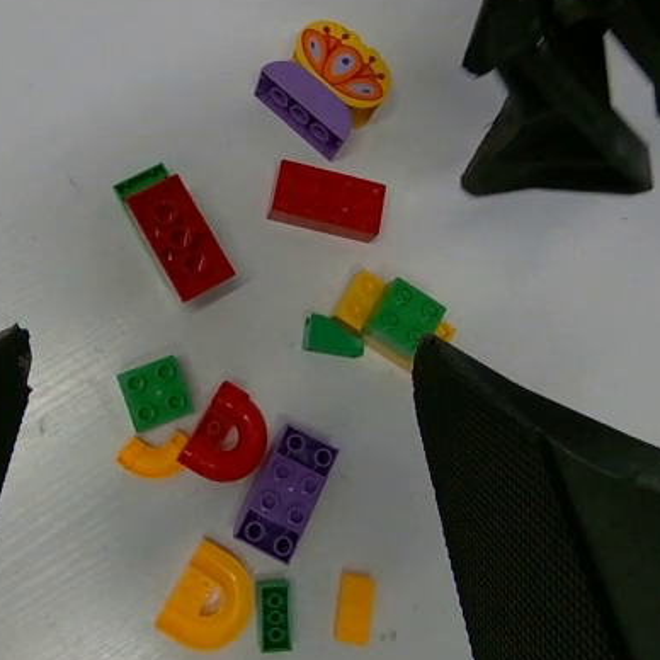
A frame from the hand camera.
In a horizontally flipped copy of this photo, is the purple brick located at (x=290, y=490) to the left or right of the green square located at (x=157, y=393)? left
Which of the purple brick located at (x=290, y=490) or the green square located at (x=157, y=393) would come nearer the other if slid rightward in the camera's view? the green square
